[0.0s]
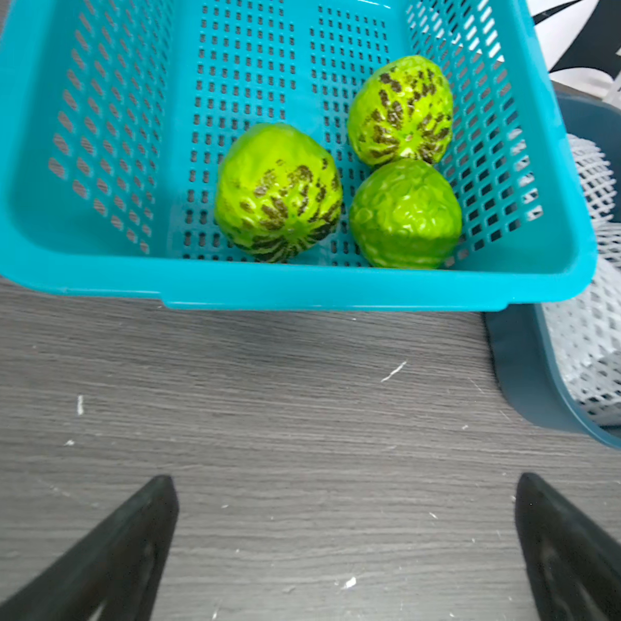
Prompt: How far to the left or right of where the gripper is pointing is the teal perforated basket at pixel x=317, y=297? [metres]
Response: left: 0.008

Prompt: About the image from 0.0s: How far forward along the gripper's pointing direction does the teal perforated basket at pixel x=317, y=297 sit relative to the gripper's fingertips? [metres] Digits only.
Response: 0.055

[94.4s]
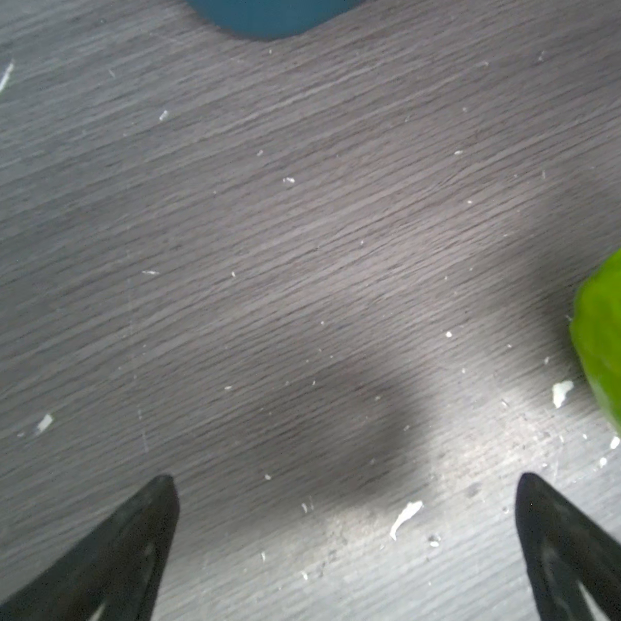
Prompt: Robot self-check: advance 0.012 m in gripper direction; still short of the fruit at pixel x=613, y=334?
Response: yep

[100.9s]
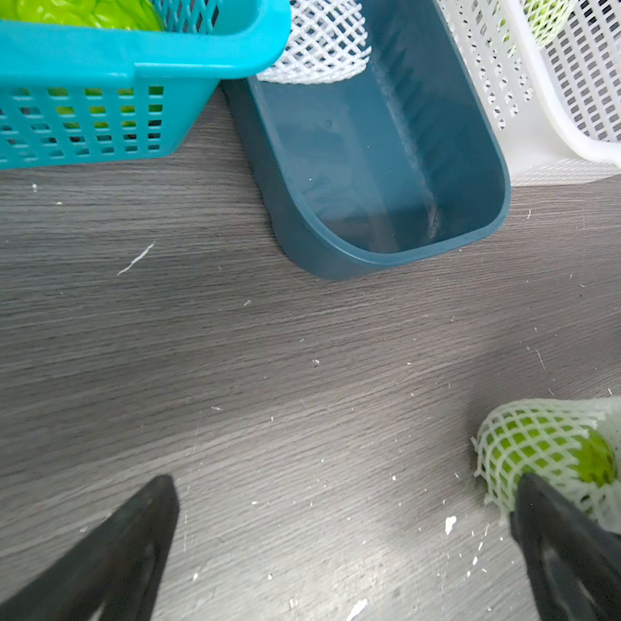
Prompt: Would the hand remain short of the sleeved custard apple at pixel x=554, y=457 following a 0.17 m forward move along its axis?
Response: nope

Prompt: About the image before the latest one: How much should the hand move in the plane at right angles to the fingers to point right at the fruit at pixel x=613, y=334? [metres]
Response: right: 0.082, up: 0.032

